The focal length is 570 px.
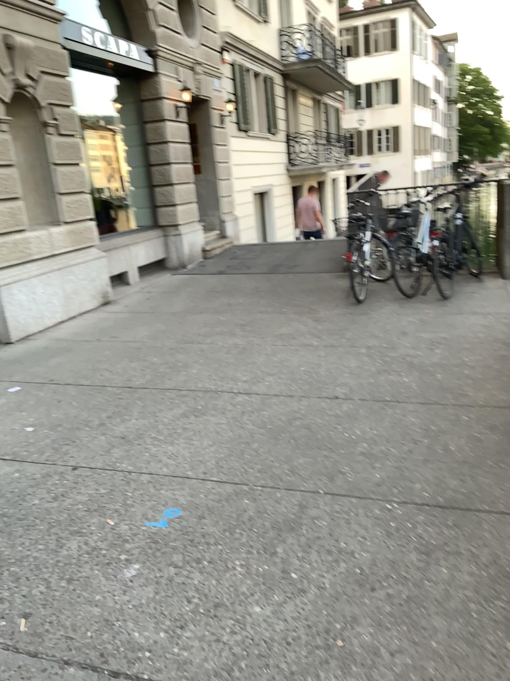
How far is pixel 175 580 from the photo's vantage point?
7.00ft

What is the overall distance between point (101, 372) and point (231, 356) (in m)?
1.05

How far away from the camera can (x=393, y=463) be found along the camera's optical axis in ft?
9.37

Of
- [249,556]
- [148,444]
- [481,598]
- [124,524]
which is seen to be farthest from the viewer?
[148,444]

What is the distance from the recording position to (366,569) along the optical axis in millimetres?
2121

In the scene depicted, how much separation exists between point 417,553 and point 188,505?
3.34 ft

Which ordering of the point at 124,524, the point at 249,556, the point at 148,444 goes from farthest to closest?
the point at 148,444
the point at 124,524
the point at 249,556

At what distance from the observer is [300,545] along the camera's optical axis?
228 cm

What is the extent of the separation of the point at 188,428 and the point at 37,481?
0.90m

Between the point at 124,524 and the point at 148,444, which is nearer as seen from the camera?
the point at 124,524

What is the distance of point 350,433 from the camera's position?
3205mm

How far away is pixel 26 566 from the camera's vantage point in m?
2.26

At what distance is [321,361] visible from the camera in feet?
14.4

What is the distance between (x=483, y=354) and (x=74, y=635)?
11.4ft

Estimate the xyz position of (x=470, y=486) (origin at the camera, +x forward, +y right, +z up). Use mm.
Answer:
(2613, 985, -681)

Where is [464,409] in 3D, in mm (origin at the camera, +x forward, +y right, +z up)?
(3402, 1250, -425)

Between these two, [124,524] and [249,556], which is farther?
[124,524]

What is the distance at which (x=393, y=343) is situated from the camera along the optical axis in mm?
4688

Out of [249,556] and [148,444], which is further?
[148,444]

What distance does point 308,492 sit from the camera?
2648 millimetres

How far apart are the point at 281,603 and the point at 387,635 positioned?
37cm

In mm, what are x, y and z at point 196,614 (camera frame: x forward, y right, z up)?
(1962, -205, -951)

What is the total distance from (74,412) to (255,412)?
3.98ft
